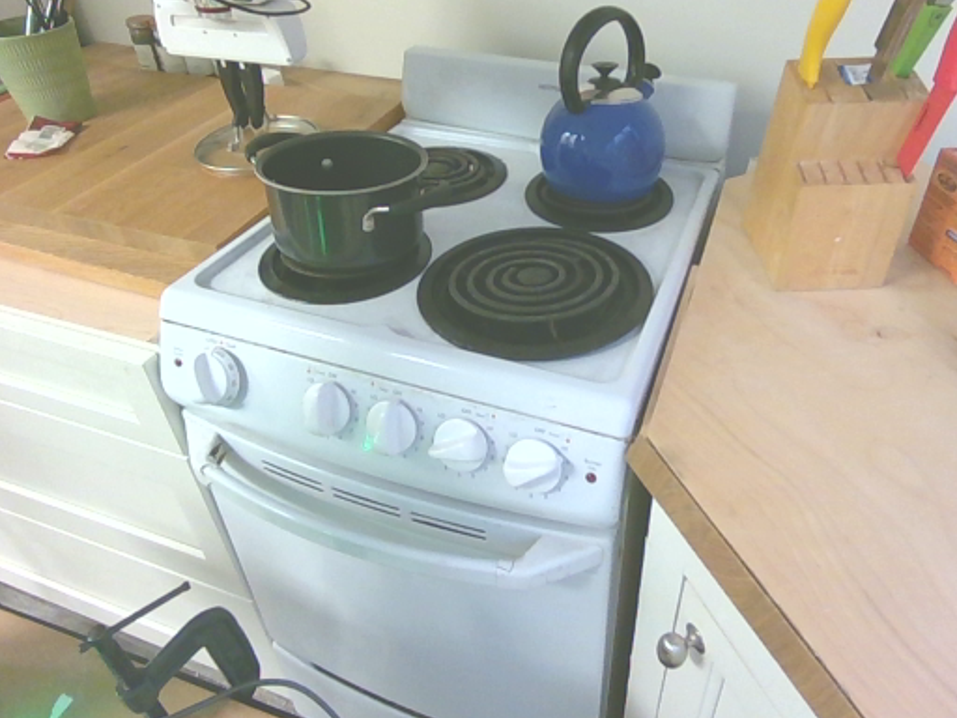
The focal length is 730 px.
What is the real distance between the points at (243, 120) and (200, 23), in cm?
13.0
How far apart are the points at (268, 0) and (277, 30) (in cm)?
3.4
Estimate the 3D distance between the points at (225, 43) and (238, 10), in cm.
6.4
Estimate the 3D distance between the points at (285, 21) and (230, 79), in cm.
13.1
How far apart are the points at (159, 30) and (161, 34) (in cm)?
0.5
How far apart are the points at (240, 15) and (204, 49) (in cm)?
8.4
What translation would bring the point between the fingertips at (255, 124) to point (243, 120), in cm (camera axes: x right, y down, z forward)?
-1.0, -0.3, -1.2
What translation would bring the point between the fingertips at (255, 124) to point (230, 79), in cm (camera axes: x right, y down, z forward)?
-1.5, -4.9, -4.5
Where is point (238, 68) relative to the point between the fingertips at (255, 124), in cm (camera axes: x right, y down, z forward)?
0.1, -5.9, -5.9
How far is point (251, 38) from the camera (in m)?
0.891
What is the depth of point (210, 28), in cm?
90.4
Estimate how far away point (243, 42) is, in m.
0.898
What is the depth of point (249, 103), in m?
0.960
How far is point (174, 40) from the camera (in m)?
0.932
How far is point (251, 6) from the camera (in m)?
0.855
